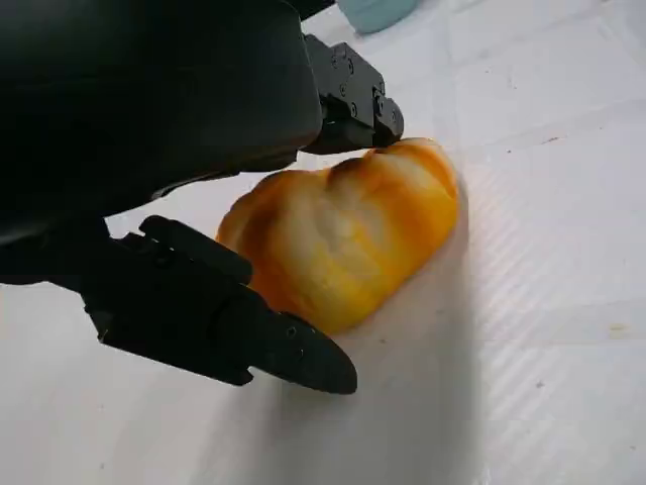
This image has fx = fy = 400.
| the bread near (348, 237) z distance from camera | 0.137 m |
